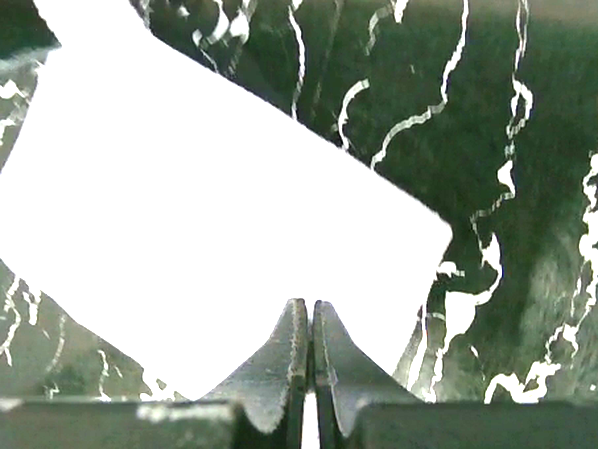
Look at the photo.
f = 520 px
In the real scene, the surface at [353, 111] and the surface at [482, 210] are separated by 0.074 metres, point to point.
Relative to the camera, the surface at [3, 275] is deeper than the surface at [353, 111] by 0.073 metres.
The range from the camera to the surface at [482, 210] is 0.222 metres.
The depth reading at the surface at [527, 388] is 0.215 metres.
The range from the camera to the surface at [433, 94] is 0.229 metres.
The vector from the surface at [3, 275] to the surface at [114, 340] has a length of 0.100 metres.
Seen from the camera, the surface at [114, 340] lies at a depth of 0.267 metres.
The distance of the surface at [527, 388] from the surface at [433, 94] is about 0.135 metres.
